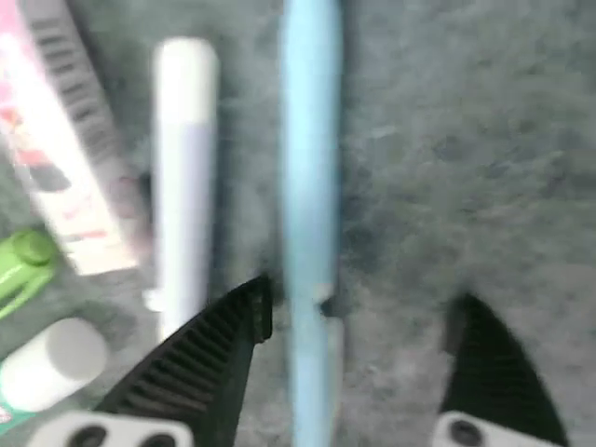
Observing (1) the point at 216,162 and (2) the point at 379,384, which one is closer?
(1) the point at 216,162

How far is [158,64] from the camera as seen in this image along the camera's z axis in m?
0.090

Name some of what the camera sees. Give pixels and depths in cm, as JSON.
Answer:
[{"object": "blue pen", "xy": [307, 186], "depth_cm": 9.7}, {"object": "pink eraser", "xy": [56, 177], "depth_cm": 9.2}, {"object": "white pen", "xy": [183, 168], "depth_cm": 9.9}]

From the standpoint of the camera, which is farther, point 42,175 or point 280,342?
point 280,342

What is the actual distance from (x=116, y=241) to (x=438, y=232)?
7.8 centimetres

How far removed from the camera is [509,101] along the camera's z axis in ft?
0.291

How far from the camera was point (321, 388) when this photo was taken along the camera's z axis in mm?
123

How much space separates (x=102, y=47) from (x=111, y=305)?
0.071 m

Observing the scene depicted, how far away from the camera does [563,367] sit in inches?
4.73

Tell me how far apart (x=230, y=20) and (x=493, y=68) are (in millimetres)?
55

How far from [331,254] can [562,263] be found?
0.057 meters

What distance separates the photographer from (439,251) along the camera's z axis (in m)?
0.106

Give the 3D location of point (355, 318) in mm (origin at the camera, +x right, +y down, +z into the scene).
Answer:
(14, 26, 118)

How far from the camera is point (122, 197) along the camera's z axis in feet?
0.329

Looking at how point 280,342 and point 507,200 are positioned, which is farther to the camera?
point 280,342

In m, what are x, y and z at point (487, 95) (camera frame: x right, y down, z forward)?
(0.038, -0.027, 0.088)

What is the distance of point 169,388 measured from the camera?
0.086 m

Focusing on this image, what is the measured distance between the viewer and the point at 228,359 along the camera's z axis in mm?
96
